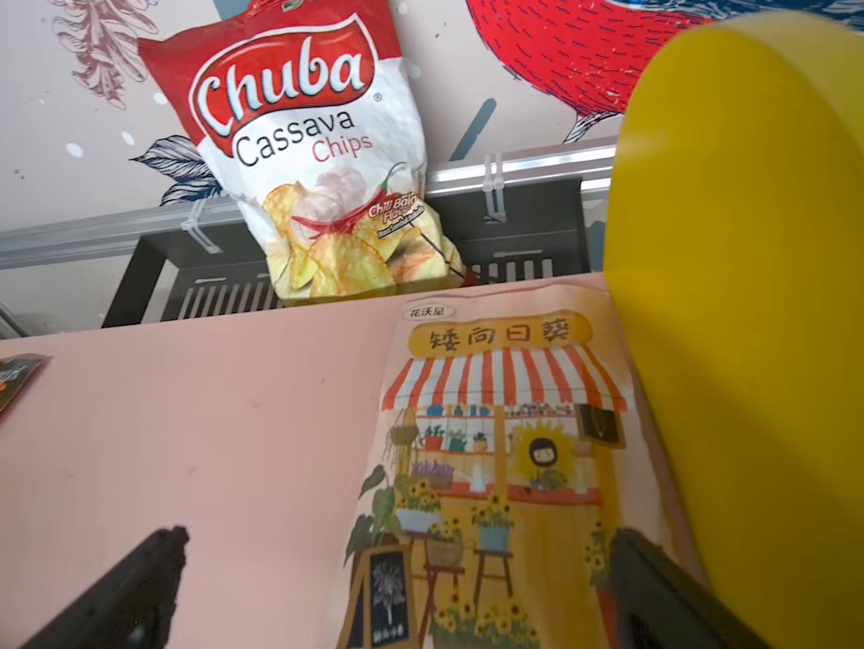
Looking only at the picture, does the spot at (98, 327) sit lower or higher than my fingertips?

The spot at (98, 327) is higher in the picture.

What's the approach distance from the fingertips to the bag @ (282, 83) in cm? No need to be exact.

Estimated 26 centimeters.

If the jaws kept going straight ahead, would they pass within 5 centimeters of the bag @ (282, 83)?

no

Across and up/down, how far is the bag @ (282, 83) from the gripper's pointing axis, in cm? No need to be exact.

Shift 8 centimeters left and 8 centimeters up.

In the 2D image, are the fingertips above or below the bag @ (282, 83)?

In the 2D image, the fingertips are below the bag @ (282, 83).

